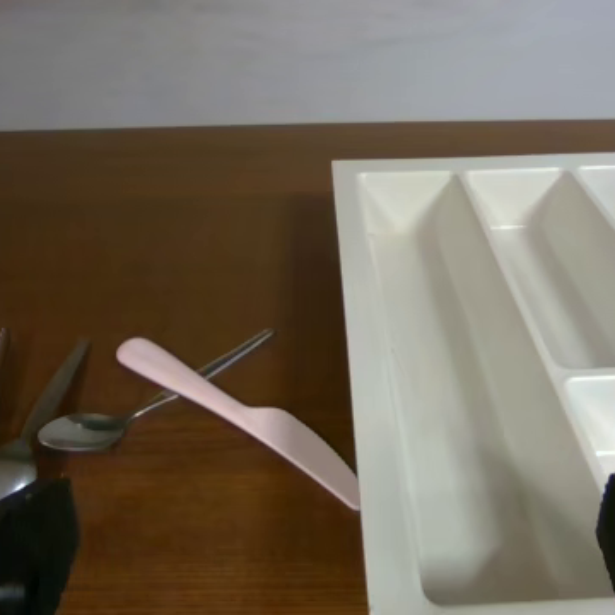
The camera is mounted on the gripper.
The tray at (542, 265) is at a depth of 400 millimetres.
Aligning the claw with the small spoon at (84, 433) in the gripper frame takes 130 millimetres to the left and 107 millimetres down.
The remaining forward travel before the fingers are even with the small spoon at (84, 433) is 152 millimetres.
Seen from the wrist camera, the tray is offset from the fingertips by 145 millimetres to the right.
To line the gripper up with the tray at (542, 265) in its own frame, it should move 145 millimetres to the right and 76 millimetres down.
